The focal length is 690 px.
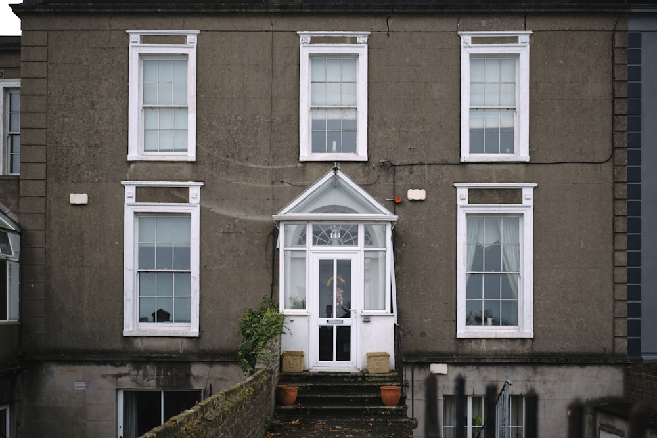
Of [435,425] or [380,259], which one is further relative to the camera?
[380,259]

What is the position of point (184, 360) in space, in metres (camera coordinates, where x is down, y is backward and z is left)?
(2.90, -14.20, 2.93)

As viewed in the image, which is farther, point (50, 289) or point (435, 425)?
point (50, 289)

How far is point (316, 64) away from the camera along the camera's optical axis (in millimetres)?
14734

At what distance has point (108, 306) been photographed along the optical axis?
1446cm

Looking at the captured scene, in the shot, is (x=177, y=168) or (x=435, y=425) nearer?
(x=435, y=425)

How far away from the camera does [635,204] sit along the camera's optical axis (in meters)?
14.4

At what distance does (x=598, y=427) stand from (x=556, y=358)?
5.13 ft

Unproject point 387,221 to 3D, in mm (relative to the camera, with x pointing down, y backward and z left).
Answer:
(53, -13953, -1194)

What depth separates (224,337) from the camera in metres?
14.4

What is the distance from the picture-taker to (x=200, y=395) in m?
14.5

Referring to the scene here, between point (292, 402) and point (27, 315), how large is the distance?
6.03 m

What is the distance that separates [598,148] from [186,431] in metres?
10.6

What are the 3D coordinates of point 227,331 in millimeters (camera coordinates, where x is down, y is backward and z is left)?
(2339, -14375, 2087)

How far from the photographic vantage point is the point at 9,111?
16.1m

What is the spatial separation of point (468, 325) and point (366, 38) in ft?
20.8

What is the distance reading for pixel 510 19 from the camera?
47.6 feet

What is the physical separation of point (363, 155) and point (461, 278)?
129 inches

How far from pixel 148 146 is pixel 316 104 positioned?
12.1ft

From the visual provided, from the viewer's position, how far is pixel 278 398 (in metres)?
12.6

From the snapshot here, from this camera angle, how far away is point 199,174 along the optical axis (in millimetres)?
14555
